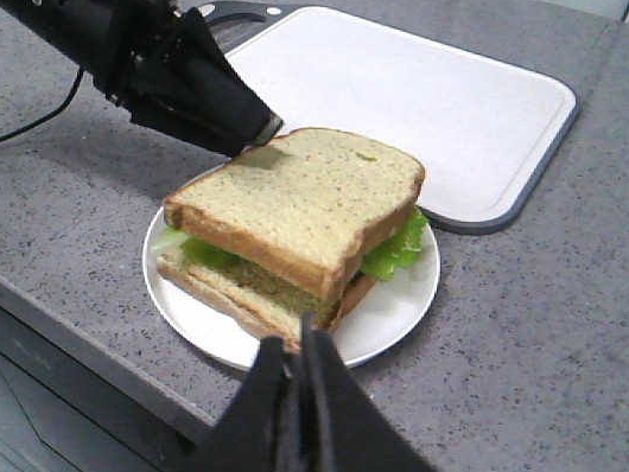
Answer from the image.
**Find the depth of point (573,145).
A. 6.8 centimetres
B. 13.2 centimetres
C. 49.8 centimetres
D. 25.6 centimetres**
C.

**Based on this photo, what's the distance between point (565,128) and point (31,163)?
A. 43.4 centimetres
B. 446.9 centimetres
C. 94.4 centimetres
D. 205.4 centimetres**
A.

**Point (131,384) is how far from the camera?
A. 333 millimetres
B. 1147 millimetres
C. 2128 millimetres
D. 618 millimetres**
A.

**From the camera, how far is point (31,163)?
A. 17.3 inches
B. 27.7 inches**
A.

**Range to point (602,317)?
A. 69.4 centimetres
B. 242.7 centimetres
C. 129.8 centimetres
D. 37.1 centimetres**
D.

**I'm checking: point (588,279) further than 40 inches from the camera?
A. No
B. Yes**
A.

